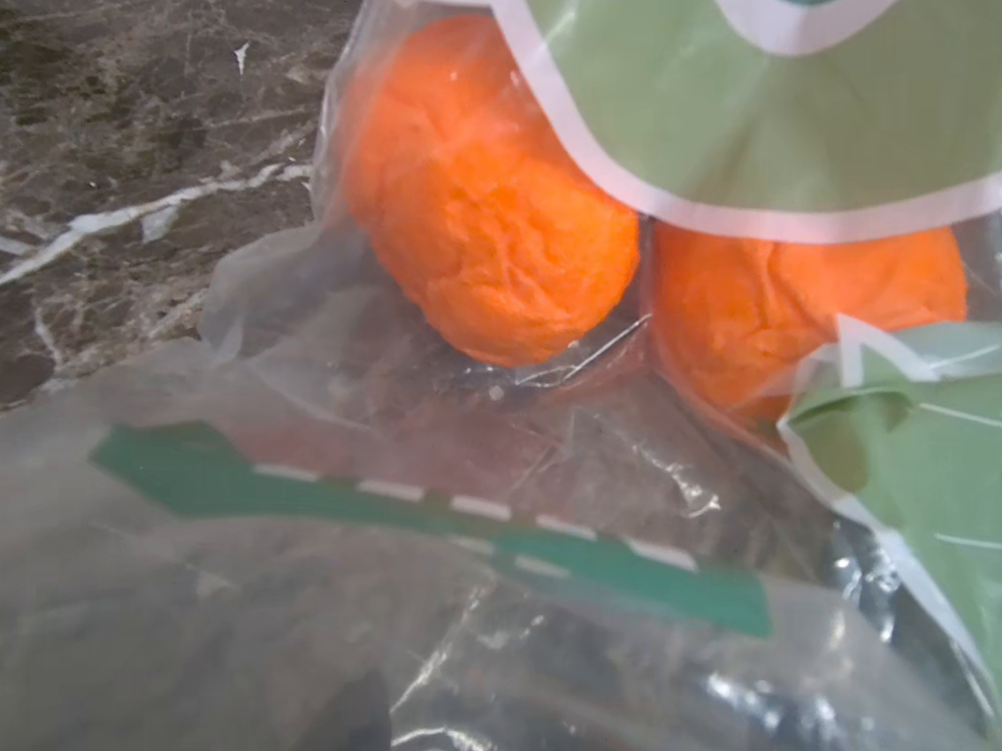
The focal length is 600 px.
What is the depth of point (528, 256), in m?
0.11
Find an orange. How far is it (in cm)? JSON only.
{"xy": [506, 242], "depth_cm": 11.2}
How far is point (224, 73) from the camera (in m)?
0.20
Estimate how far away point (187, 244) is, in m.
0.16
